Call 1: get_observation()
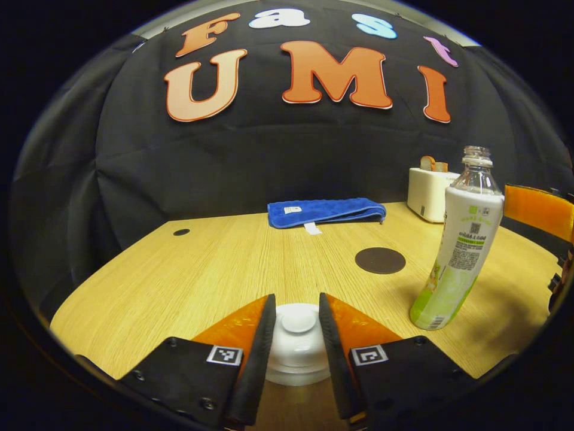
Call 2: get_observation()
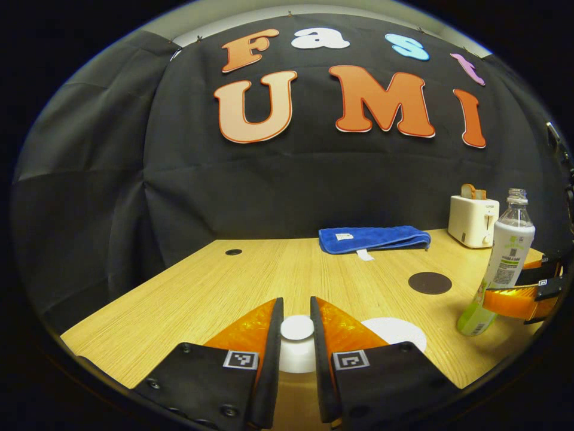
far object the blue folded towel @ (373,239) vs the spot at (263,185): spot at (263,185)
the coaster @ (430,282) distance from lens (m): 0.29
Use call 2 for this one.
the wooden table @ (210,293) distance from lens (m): 0.34
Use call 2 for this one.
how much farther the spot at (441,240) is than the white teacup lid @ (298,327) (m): 0.38
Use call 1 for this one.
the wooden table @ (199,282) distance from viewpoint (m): 0.30
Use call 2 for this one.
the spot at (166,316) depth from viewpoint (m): 0.24
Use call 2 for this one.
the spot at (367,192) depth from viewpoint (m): 0.60
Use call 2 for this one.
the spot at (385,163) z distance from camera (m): 0.55
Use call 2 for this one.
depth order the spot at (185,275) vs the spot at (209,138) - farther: spot at (209,138)
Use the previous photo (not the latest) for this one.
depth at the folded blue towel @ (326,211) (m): 0.56
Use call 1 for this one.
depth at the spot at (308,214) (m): 0.57
